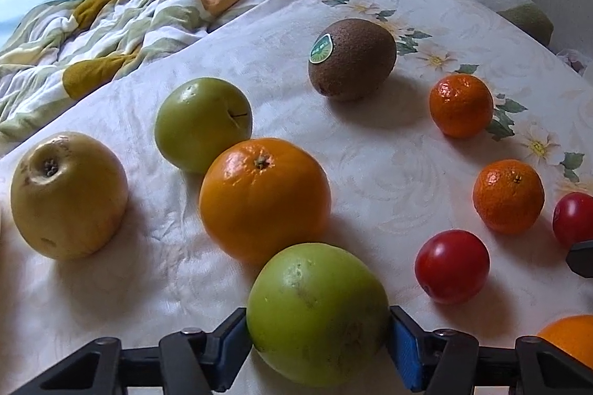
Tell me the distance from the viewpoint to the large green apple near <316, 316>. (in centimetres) About 11.6 cm.
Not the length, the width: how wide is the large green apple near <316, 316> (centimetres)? About 4.6 cm.
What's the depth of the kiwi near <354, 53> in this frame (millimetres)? About 207 mm.
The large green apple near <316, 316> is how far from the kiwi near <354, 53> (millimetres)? About 157 mm.
